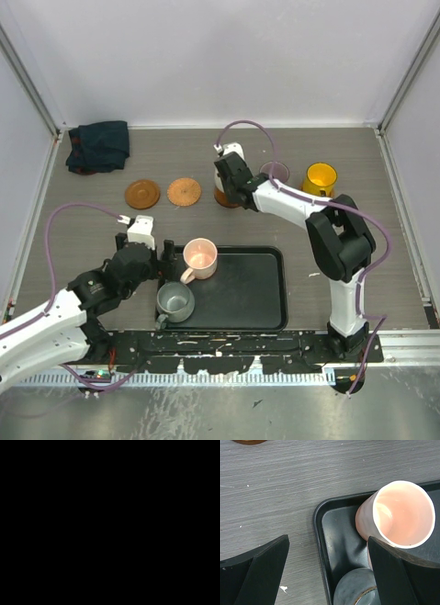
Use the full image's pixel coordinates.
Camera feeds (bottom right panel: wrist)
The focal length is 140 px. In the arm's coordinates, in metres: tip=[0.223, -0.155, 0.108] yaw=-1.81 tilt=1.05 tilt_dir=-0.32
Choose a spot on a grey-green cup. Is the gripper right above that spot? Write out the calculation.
Grey-green cup: pixel (352, 591)
Going straight down, the gripper lands at: (322, 540)
Offset right in the picture ≈ 0.034 m
Offset up in the picture ≈ -0.063 m
Picture right, in the arm's axes = (cos(yaw), sin(yaw)) = (cos(-1.81), sin(-1.81)) = (-0.237, -0.972)
Picture up, in the arm's axes = (-sin(yaw), cos(yaw)) = (0.972, -0.237)
Move = offset right * picture right + offset up * picture up = 0.034 * (-0.237, -0.972) + (-0.063) * (0.972, -0.237) = (-0.069, -0.018) m
Goal = tip + move = (0.223, -0.155) + (-0.069, -0.018) = (0.154, -0.173) m
Length of the move = sqrt((-0.069)^2 + (-0.018)^2) = 0.071 m
Lined up (within 0.02 m)? 0.071 >= 0.02, so no
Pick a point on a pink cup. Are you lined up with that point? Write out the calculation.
Pink cup: pixel (402, 514)
Going straight down, the gripper lands at: (322, 540)
Offset right in the picture ≈ 0.131 m
Offset up in the picture ≈ 0.045 m
Picture right, in the arm's axes = (cos(yaw), sin(yaw)) = (cos(-1.81), sin(-1.81)) = (-0.237, -0.972)
Picture up, in the arm's axes = (-sin(yaw), cos(yaw)) = (0.972, -0.237)
Move = offset right * picture right + offset up * picture up = 0.131 * (-0.237, -0.972) + 0.045 * (0.972, -0.237) = (0.013, -0.138) m
Goal = tip + move = (0.223, -0.155) + (0.013, -0.138) = (0.236, -0.293) m
Length of the move = sqrt(0.013^2 + (-0.138)^2) = 0.139 m
Lined up (within 0.02 m)? 0.139 >= 0.02, so no
